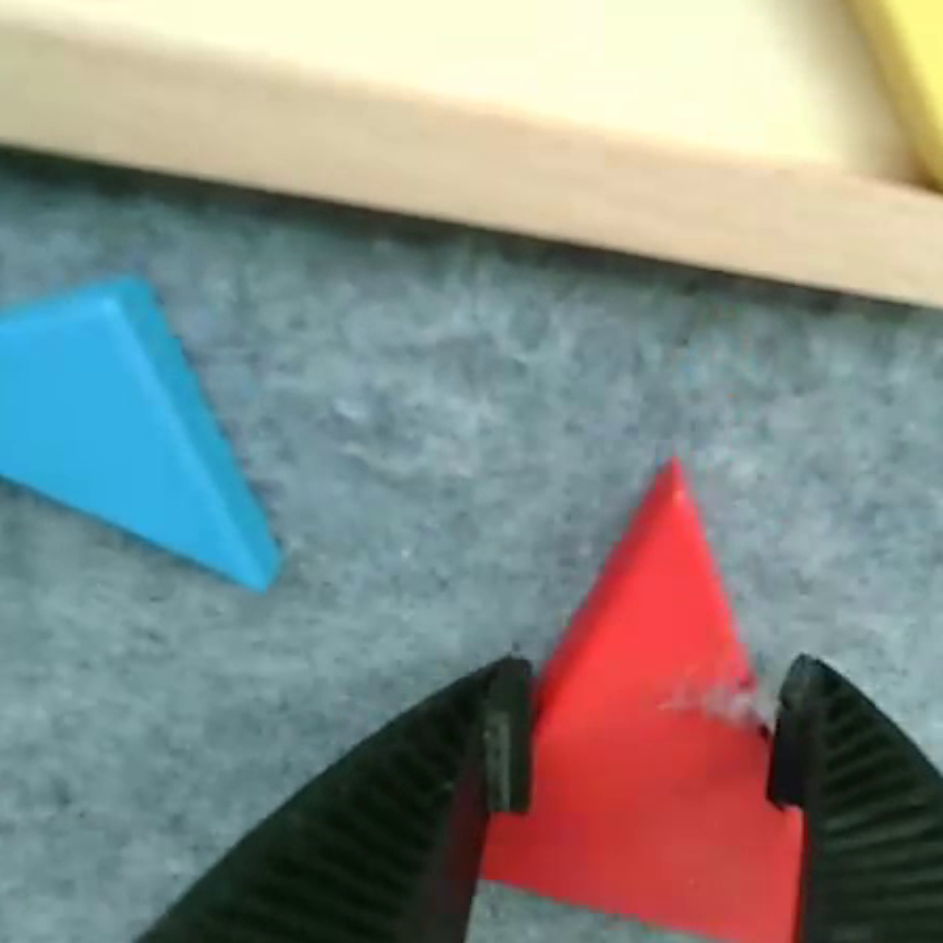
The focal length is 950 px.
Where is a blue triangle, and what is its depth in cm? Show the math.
Pixel: (85, 413)
Edge pixels: (68, 504), (158, 301)
Apparent size = √((158 - 68)² + (504 - 301)²) = 222 px
Actual size ≈ 2.3 cm
Distance = focal length × actual size / apparent size = 950 × 2.3 / 222 = 9.8 cm
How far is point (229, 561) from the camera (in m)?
0.102
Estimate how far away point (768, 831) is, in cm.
12.8
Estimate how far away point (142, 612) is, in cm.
11.6
